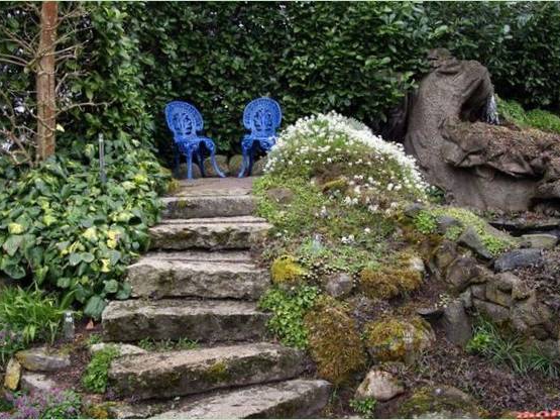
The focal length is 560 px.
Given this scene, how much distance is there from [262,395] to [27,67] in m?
3.46

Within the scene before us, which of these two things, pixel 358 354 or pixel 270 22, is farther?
pixel 270 22

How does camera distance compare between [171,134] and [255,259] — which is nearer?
[255,259]

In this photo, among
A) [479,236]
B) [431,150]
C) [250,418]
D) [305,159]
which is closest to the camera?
[250,418]

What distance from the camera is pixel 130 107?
217 inches

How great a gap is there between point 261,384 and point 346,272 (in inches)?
40.2

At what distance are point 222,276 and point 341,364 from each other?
1.12 m

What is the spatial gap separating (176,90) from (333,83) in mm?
2115

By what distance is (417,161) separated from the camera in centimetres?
699

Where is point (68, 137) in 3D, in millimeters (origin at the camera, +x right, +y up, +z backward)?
(-1987, 677, -5247)

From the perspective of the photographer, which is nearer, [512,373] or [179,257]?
[512,373]

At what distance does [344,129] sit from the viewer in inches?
233

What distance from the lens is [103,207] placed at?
458 centimetres

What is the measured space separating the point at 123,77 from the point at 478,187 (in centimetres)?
410

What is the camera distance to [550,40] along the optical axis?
25.7ft

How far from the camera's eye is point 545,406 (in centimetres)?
333

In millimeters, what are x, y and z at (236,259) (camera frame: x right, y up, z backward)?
(-352, -405, -4523)

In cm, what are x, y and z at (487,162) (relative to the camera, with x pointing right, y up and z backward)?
(235, 54, -627)

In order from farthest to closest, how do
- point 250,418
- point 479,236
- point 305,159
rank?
point 305,159, point 479,236, point 250,418

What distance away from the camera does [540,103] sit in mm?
8227

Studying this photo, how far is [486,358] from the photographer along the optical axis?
147 inches

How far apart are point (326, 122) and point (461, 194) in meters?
1.91

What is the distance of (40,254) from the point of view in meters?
4.17
